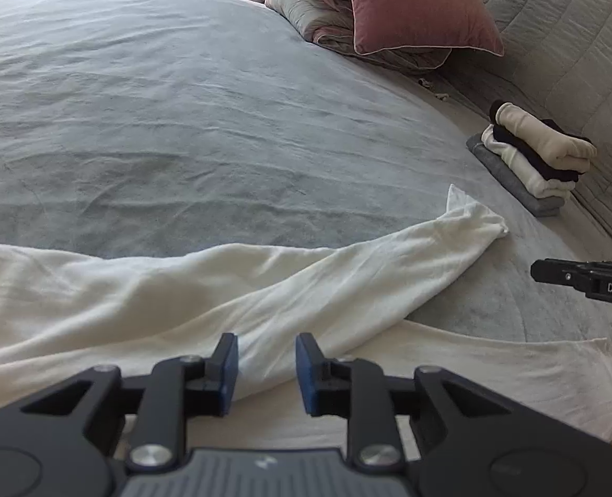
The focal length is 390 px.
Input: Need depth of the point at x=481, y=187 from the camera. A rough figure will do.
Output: About 0.57 m
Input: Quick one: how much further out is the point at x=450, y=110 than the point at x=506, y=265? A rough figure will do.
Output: About 0.53 m
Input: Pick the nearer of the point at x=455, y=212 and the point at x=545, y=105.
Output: The point at x=455, y=212
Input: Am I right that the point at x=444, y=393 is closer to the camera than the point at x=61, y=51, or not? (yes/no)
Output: Yes
